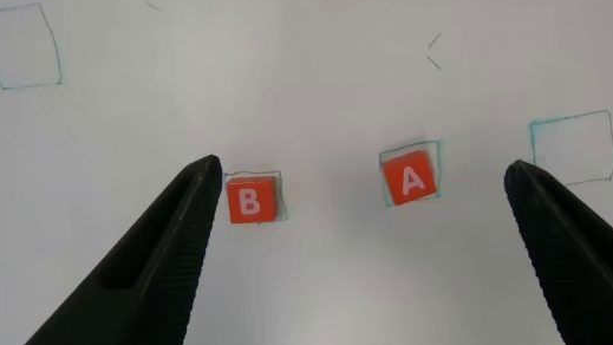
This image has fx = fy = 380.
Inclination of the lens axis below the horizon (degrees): 79
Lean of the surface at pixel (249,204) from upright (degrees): 89
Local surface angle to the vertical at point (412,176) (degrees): 89
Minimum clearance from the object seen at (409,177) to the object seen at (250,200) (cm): 7.3
